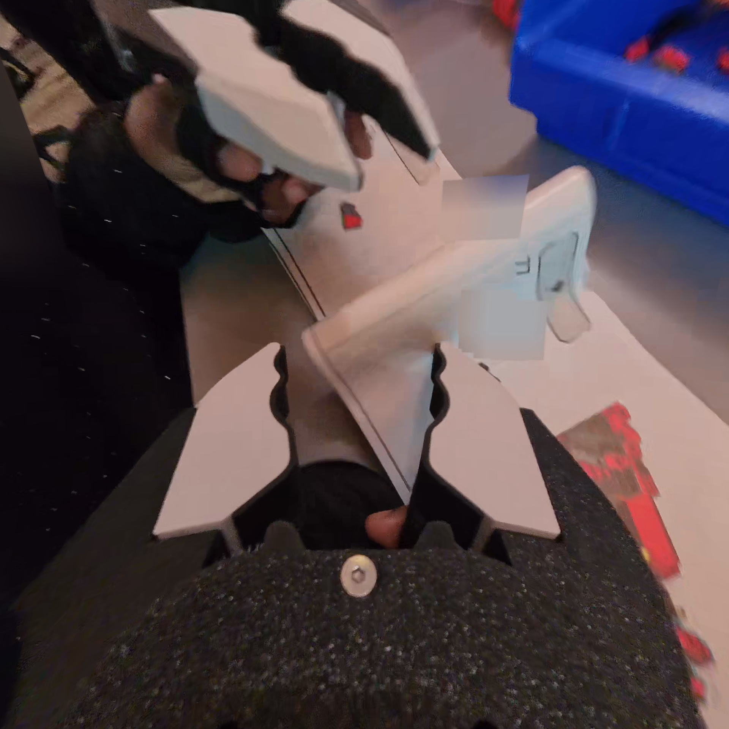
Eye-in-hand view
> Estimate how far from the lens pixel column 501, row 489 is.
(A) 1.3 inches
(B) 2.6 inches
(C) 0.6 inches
B
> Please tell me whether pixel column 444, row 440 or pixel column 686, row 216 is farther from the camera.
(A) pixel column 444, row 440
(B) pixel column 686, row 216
B
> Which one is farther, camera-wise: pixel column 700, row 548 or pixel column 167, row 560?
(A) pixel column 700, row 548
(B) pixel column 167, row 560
A
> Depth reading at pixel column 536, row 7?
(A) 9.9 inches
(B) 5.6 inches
B
